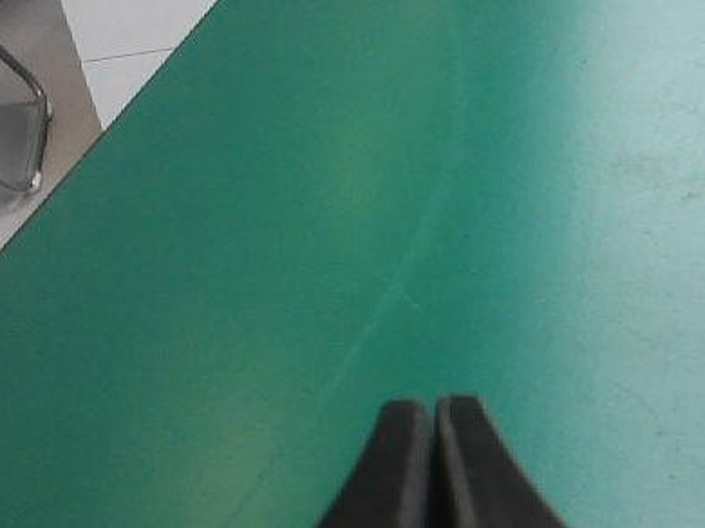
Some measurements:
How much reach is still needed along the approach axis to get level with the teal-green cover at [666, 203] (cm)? 31.3 cm.
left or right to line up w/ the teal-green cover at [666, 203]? Right.
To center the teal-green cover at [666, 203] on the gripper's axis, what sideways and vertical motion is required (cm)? Right by 12.1 cm, down by 7.1 cm.
